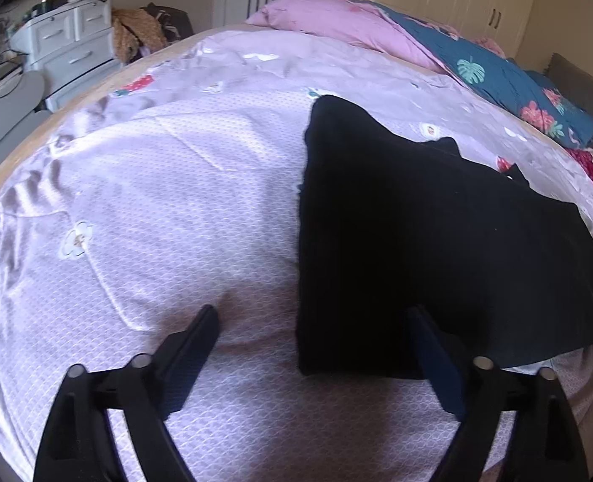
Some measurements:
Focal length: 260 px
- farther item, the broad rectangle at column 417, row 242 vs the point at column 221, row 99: point at column 221, row 99
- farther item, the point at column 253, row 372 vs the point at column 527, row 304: point at column 527, row 304
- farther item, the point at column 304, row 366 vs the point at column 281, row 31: point at column 281, row 31
